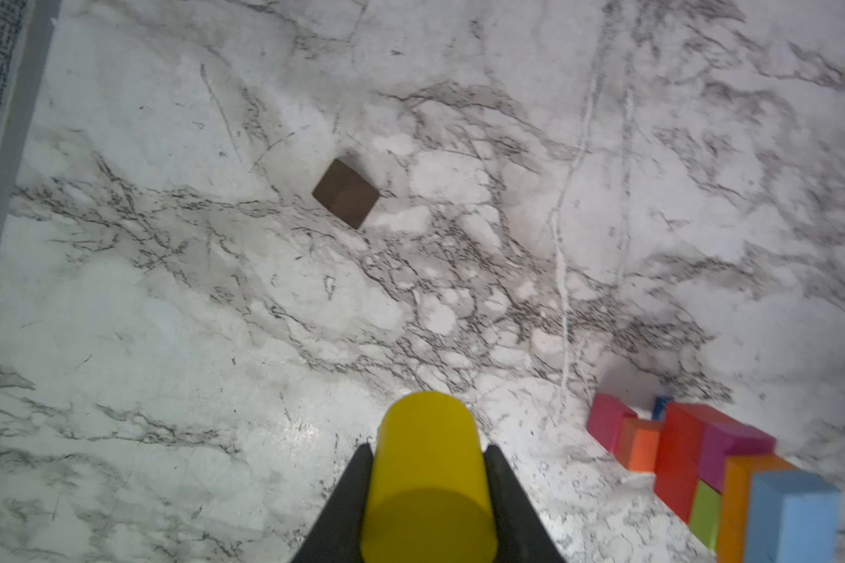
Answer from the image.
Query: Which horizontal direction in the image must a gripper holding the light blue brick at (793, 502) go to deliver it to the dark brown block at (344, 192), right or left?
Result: Left.
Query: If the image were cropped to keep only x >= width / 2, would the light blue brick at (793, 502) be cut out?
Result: No.
